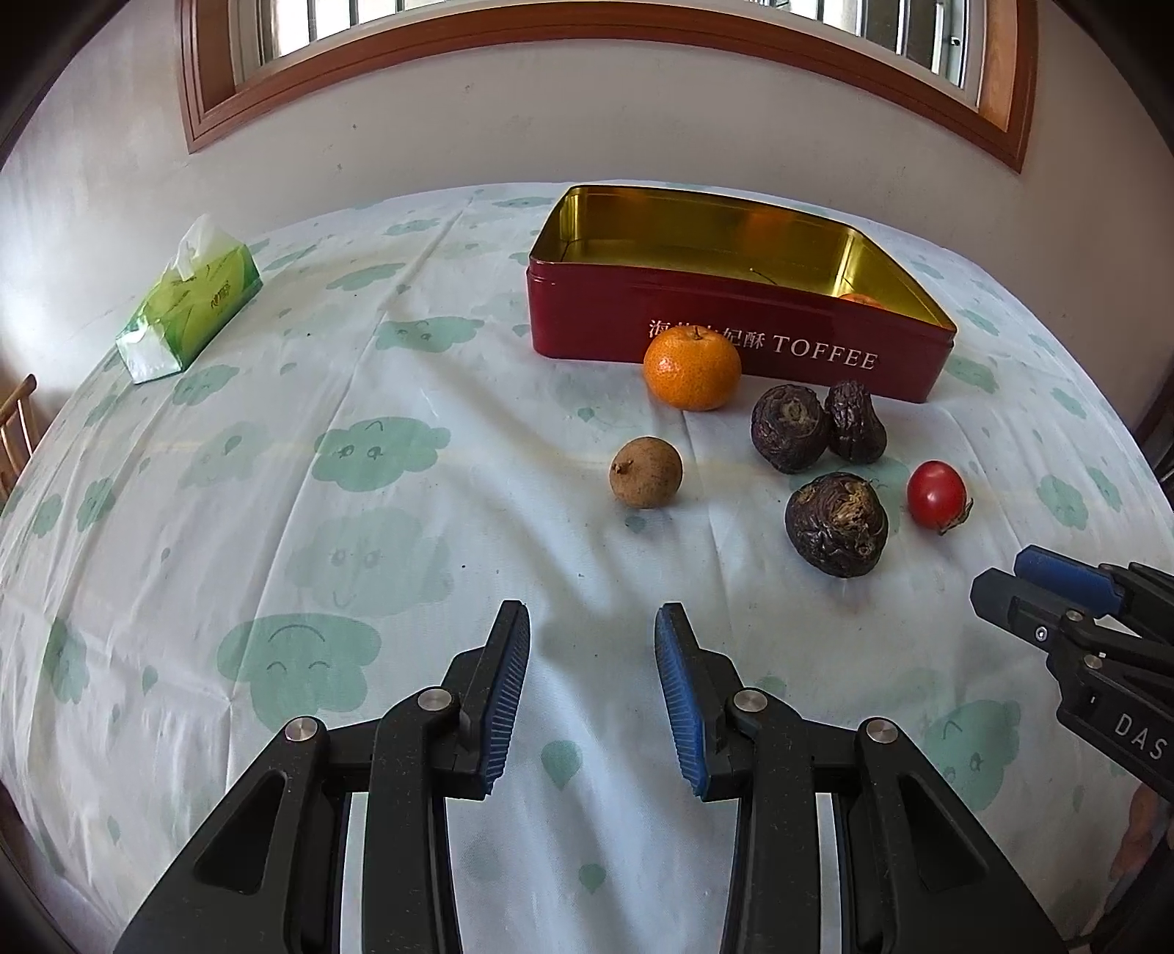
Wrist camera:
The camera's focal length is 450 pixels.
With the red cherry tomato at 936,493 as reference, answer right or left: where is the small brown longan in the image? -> Left.
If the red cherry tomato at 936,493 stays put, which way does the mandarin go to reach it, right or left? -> Right.
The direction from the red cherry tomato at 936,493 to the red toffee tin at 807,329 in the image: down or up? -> Up.
